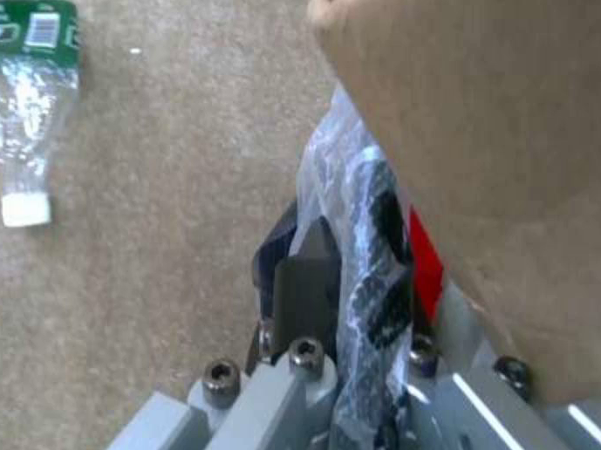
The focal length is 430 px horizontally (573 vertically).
[request] how far is it point (28, 55) to point (177, 446)
[metres]
[reply] 0.35 meters
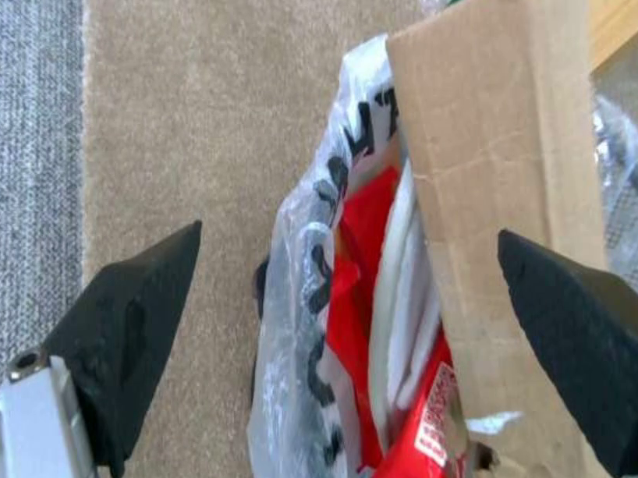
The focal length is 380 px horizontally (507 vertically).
[request] how far is it point (242, 145) to point (129, 157)
[metres]
[reply] 0.11 meters
